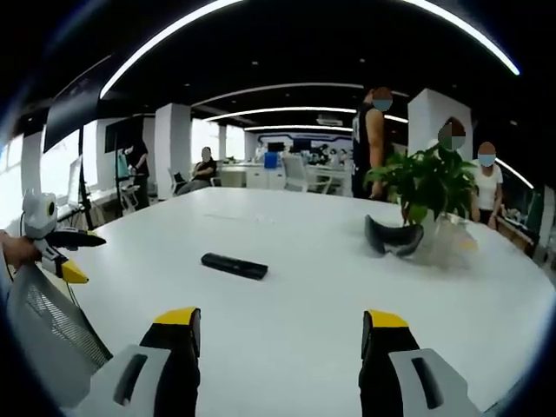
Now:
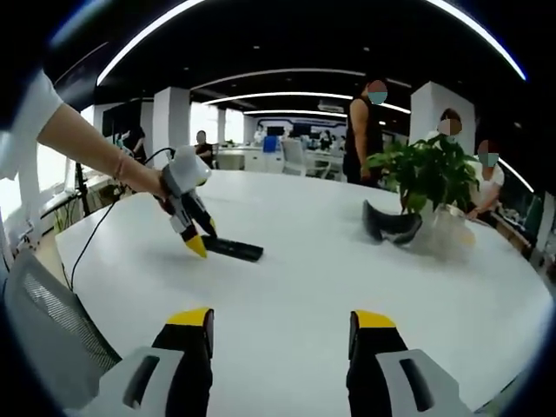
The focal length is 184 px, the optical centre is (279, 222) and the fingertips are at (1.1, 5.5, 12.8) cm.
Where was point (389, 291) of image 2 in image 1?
[393, 302]
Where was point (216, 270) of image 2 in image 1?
[222, 287]
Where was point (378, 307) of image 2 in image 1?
[388, 309]
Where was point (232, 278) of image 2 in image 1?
[237, 295]
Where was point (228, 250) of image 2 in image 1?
[232, 268]
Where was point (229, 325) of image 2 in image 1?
[235, 338]
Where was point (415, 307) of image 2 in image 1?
[419, 316]
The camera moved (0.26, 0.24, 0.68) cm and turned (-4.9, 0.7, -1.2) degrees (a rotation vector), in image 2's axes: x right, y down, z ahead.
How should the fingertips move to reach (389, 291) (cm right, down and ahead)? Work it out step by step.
In image 1: (393, 302)
Lens distortion: too large to triangulate
Estimated depth ~ 26.3 cm
Right of the camera ~ 19.4 cm
Down from the camera ~ 12.2 cm
Offset = (right, down, depth) - fingertips = (19.4, 12.2, 26.3) - (1.1, 5.5, 12.8) = (18.3, 6.7, 13.5) cm
Between the fingers? no
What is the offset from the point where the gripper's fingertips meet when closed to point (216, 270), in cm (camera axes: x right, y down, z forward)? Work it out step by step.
In image 1: (222, 287)
Lens distortion: small
Corrected for the turn = (222, 287) rotated by (4.9, -0.7, 1.2) degrees = (220, 269)
Parallax in x = 220 - 216 = 4 px, too small to triangulate
Estimated depth ~ 30.5 cm
Right of the camera ~ -11.1 cm
Down from the camera ~ 8.6 cm
Offset = (right, down, depth) - fingertips = (-11.1, 8.6, 30.5) - (1.1, 5.5, 12.8) = (-12.2, 3.1, 17.7) cm
Between the fingers? no
